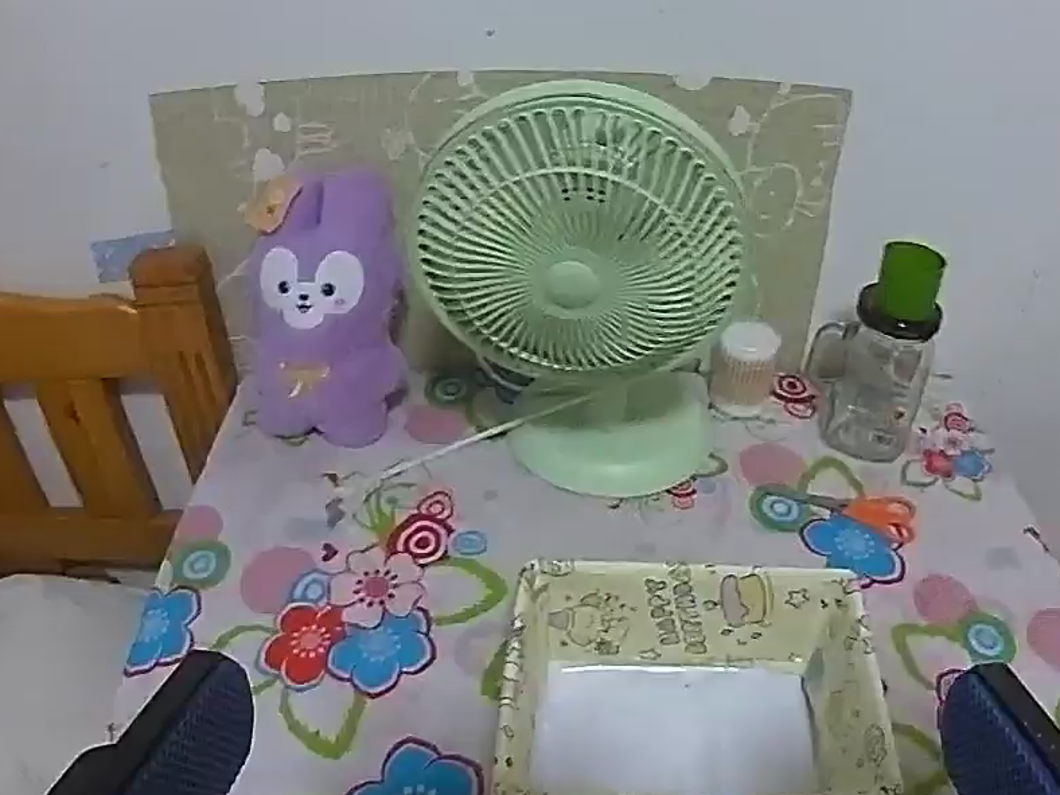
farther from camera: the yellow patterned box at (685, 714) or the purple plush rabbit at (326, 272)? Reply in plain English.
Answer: Given the yellow patterned box at (685, 714) and the purple plush rabbit at (326, 272), the farther one from the lens is the purple plush rabbit.
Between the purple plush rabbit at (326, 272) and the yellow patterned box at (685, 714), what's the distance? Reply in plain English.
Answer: The straight-line distance between the purple plush rabbit at (326, 272) and the yellow patterned box at (685, 714) is 42.7 cm.
